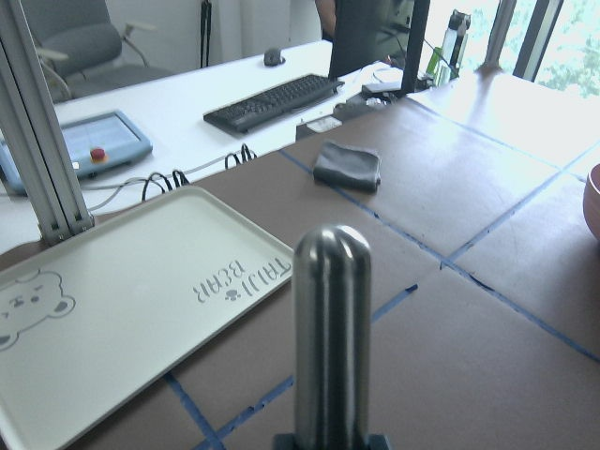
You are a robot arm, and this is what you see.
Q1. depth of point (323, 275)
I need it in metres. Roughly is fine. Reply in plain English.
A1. From the lens, point (323, 275) is about 0.11 metres away.

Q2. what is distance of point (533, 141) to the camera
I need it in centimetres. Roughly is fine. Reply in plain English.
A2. In camera coordinates, point (533, 141) has a depth of 95 centimetres.

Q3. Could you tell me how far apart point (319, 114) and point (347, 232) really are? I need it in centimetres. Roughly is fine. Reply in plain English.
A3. The straight-line distance between point (319, 114) and point (347, 232) is 116 centimetres.

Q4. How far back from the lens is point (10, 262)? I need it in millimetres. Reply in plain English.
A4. The estimated depth of point (10, 262) from the camera is 587 millimetres.

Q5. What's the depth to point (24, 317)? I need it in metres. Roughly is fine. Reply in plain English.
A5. The z-distance from the camera to point (24, 317) is 0.52 metres.

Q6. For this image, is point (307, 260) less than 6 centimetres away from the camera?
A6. Nope

